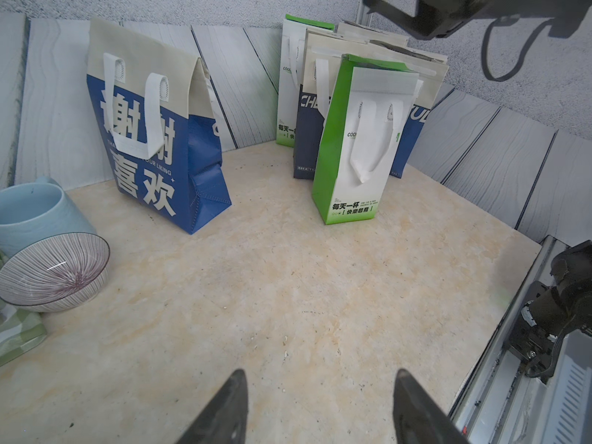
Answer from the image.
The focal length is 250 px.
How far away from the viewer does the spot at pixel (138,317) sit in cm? Approximately 34.8 cm.
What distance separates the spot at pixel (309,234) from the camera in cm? Approximately 50.2 cm.
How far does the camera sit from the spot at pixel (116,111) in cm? Approximately 40.2 cm.
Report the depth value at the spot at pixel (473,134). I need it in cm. Approximately 66.0 cm.
